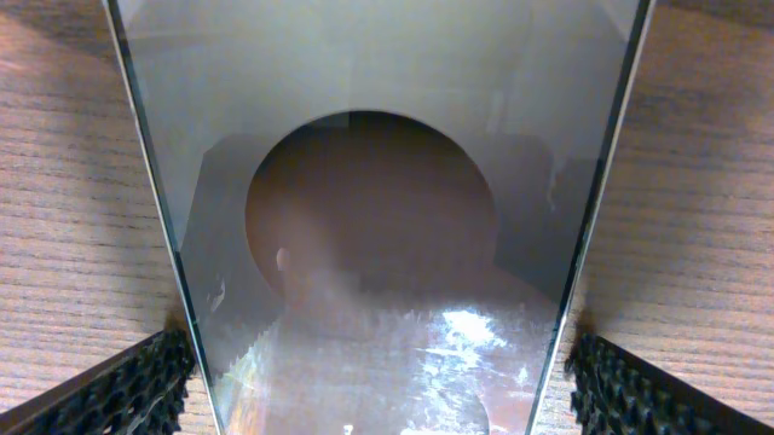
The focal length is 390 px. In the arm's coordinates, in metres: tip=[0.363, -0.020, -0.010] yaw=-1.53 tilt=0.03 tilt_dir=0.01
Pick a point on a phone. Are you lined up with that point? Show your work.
Phone: pixel (377, 134)
Going straight down, the gripper lands at: (386, 357)
Offset right in the image ~ -0.002 m
Offset up in the image ~ 0.054 m
Image right, in the arm's axes = (cos(yaw), sin(yaw)) = (cos(-1.53), sin(-1.53)) = (0.041, -0.999)
Image up, in the arm's axes = (-sin(yaw), cos(yaw)) = (0.999, 0.041)
Move = offset right * image right + offset up * image up = -0.002 * (0.041, -0.999) + 0.054 * (0.999, 0.041) = (0.054, 0.004) m
Target = tip + move = (0.363, -0.020) + (0.054, 0.004) = (0.417, -0.016) m
Distance to move = sqrt(0.054**2 + 0.004**2) = 0.054 m
Lined up (within 0.02 m)? 0.054 >= 0.02, so no
